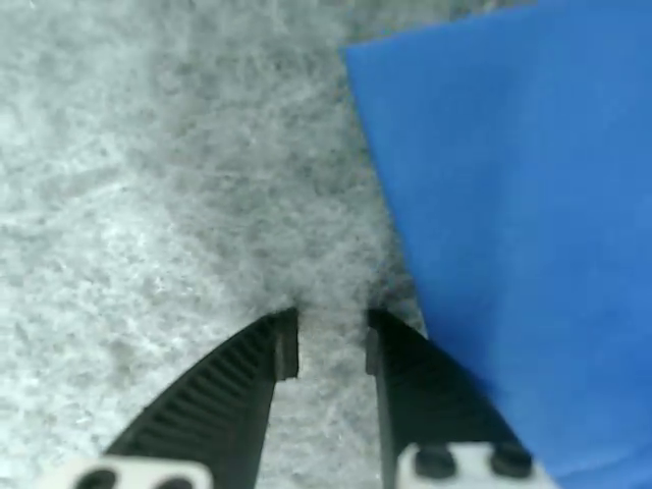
camera range to the spot at pixel (108,302): 127 mm
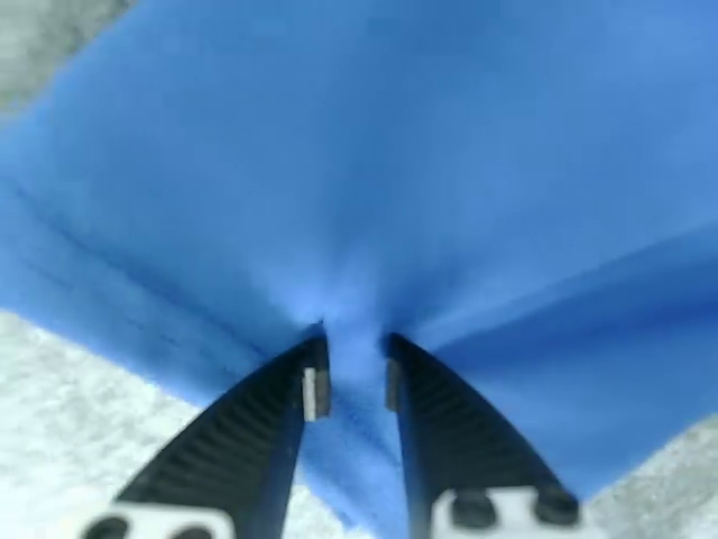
camera range to the spot at pixel (489,246): 132 mm
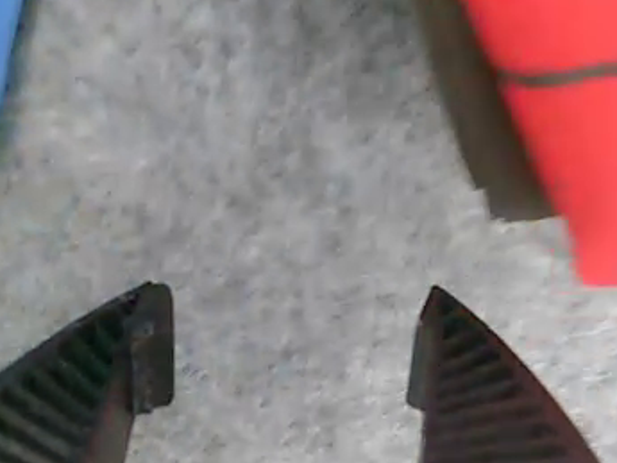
camera range to the spot at pixel (524,381): 109 mm
